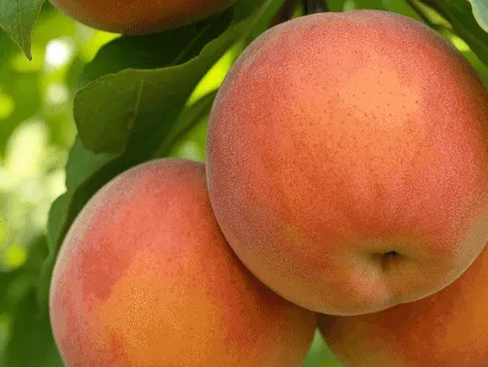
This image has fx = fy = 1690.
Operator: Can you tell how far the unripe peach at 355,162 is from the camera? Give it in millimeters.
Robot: 400 millimetres
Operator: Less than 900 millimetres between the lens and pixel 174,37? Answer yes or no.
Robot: yes
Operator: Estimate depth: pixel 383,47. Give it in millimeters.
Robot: 409 millimetres
